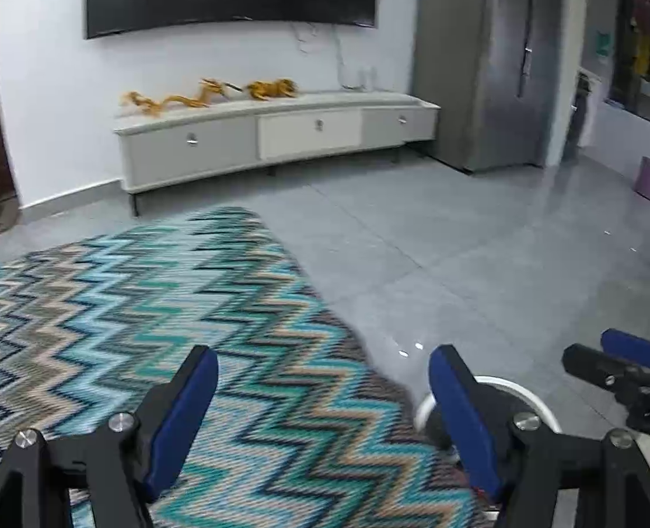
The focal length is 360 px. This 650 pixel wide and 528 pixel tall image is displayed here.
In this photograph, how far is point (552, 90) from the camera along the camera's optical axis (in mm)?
2056

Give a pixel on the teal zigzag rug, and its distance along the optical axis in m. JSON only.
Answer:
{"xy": [108, 328], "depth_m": 0.300}

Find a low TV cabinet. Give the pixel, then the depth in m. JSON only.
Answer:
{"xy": [271, 136], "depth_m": 1.586}

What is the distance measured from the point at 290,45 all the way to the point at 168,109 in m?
0.735

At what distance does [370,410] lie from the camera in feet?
0.817

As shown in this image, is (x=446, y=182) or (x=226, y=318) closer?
(x=226, y=318)

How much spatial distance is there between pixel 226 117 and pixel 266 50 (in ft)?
1.682

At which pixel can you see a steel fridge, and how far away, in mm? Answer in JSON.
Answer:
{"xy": [492, 37], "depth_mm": 1540}

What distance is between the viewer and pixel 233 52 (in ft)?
4.966

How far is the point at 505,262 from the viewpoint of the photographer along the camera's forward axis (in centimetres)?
128.9

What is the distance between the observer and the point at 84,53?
112.2cm

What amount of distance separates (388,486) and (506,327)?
94.9cm

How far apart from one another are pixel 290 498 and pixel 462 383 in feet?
0.543

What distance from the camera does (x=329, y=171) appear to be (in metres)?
1.916

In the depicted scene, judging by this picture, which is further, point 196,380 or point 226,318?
point 226,318

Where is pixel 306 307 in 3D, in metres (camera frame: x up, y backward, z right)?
(-0.042, -0.340, -0.018)

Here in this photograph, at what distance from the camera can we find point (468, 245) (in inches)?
54.17

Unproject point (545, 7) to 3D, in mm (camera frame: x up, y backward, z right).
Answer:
(1689, -1578, 1472)

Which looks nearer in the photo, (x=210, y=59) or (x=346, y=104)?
(x=210, y=59)

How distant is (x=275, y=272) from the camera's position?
0.386 m
